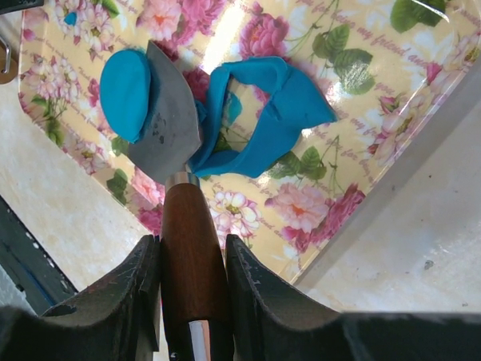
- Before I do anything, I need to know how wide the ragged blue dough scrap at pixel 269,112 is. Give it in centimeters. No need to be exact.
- Approximately 8cm.
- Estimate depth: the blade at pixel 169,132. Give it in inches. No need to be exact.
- Roughly 9in from the viewpoint.
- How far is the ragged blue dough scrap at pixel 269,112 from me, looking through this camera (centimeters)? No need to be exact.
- About 18cm from the camera.
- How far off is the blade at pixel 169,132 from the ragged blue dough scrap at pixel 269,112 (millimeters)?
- Straight line: 76mm.
